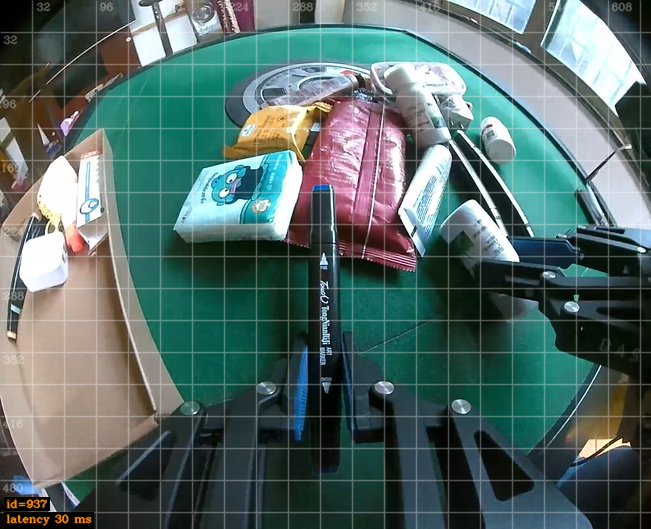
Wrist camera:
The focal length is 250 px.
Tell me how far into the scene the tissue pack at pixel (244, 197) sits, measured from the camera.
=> About 13.4 centimetres
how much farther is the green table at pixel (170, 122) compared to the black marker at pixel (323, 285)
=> About 9.3 centimetres
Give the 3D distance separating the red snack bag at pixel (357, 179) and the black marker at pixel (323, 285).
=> About 7.7 centimetres
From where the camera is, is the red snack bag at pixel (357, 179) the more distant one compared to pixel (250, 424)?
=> Yes
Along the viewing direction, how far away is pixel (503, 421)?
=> About 11.7 centimetres
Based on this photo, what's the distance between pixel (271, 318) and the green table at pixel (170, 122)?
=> About 26.2 centimetres
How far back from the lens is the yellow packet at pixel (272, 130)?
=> About 15.8 centimetres
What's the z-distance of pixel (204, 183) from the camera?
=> About 14.8 centimetres
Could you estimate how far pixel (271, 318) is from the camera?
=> About 14.0 centimetres
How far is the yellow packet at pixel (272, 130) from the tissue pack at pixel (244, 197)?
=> About 6.6 centimetres
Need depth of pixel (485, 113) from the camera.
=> About 25.6 centimetres
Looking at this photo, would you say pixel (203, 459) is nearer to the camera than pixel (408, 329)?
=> Yes
